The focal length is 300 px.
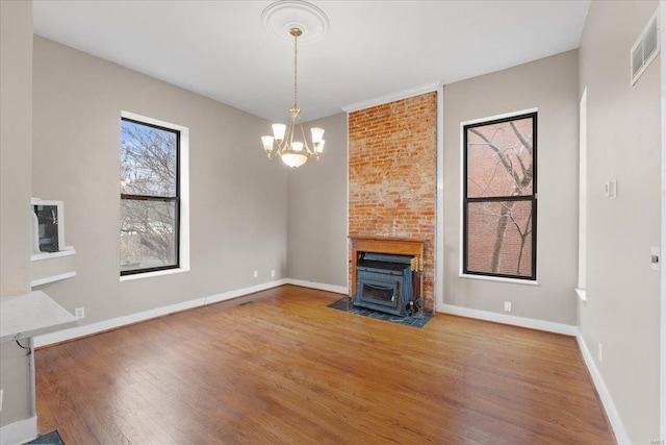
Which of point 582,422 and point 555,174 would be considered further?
point 555,174

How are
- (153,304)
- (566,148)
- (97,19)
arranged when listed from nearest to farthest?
(97,19)
(566,148)
(153,304)

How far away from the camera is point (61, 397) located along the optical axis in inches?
86.4

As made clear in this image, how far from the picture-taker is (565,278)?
3365mm

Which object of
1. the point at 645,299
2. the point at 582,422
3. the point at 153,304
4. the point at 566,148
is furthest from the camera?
the point at 153,304

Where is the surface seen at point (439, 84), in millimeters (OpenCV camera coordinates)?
(1475, -1900, 4113)

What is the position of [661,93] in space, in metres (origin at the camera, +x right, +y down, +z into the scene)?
(1.41, -0.55, 1.28)

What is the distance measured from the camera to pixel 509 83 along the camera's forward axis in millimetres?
3701

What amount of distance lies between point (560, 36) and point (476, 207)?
6.55ft

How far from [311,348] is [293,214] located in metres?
3.28

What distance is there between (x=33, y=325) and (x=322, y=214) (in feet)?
14.4

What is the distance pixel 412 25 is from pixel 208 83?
2.79 meters

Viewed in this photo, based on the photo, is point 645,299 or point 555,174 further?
point 555,174

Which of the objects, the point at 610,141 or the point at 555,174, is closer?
the point at 610,141

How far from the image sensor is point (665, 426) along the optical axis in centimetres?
119

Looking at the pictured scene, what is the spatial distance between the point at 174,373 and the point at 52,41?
3608 millimetres

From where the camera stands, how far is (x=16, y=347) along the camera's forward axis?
174cm

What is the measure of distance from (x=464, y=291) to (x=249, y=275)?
137 inches

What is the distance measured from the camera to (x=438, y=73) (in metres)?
3.84

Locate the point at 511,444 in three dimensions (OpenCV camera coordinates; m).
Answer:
(1.05, 1.31, 1.75)

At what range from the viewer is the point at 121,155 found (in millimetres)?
3744

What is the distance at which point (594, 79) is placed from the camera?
2.46m

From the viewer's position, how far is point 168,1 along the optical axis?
2570 millimetres
